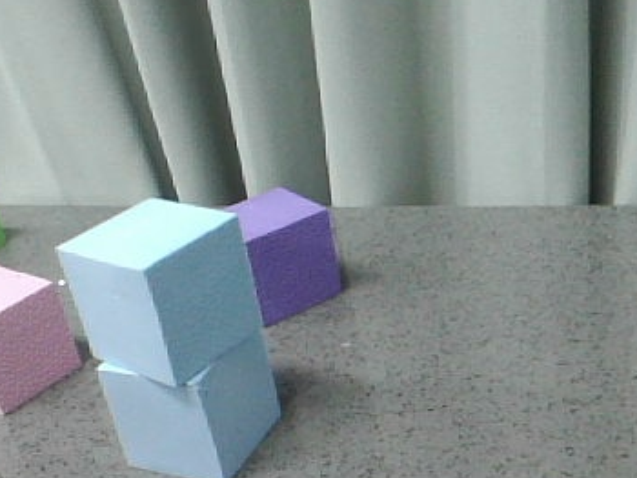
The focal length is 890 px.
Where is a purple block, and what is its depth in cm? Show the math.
Position in the image: (286, 228)
Edges: (271, 189), (308, 306)
Size in pixels = √((308 − 271)² + (306 − 189)²) = 123 px
Real size ≈ 8.0 cm
Distance from the camera = focal length × real size ÷ size in pixels = 890 × 8.0 ÷ 123 = 57.9 cm
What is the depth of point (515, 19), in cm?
58.5
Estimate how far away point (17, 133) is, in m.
0.804
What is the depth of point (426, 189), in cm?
71.1
